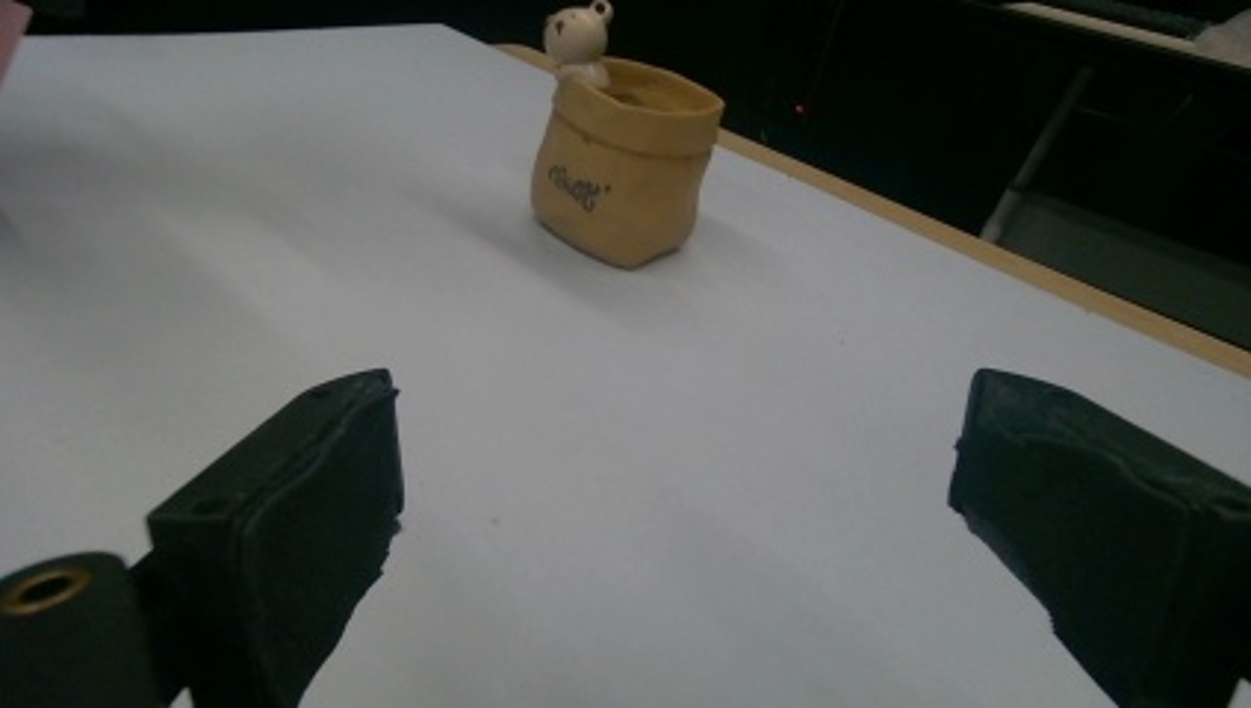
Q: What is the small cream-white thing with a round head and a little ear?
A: A small animal figurine, like a bear
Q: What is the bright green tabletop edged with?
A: The tabletop is white, with a tan edge.
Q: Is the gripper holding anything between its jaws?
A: No, there is nothing between the jaws.
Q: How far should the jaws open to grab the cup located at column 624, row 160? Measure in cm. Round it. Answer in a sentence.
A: Side to side, the width of the cup located at column 624, row 160 is about 8 cm.
